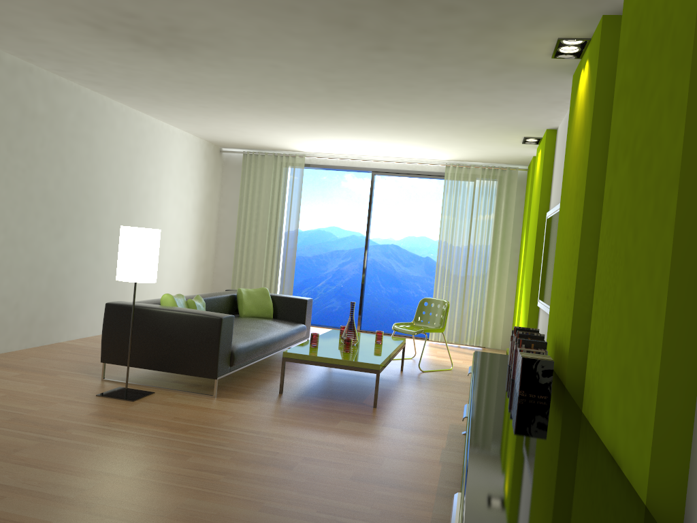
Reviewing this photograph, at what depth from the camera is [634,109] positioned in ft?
7.64

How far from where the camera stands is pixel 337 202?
601 inches

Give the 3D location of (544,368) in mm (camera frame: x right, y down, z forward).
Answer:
(962, 522, 2958)

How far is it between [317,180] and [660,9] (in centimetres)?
1326

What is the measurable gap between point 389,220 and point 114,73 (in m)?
10.2

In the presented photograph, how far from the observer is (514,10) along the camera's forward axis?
11.0ft

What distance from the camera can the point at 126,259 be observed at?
4330 millimetres

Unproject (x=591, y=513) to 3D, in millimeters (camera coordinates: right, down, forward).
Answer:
(651, 675, 1620)

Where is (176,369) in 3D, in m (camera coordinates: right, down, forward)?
(-1.33, 0.84, 4.68)

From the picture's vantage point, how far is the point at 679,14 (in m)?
1.85

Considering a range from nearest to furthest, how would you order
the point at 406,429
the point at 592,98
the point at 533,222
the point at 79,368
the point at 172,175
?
1. the point at 592,98
2. the point at 406,429
3. the point at 79,368
4. the point at 533,222
5. the point at 172,175

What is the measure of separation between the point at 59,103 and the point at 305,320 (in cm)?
335

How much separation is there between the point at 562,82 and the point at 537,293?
2.33 metres

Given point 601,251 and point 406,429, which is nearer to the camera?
point 601,251

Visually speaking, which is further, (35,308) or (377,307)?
(377,307)

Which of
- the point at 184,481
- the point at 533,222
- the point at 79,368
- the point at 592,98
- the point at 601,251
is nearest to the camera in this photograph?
the point at 601,251

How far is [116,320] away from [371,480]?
2.58 meters

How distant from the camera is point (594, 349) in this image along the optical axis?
104 inches

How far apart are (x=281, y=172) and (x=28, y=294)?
14.4 feet

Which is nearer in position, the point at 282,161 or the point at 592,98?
the point at 592,98

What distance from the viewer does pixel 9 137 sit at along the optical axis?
209 inches

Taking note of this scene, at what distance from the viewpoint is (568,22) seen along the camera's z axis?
3459 millimetres

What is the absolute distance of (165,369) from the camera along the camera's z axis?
4.70m
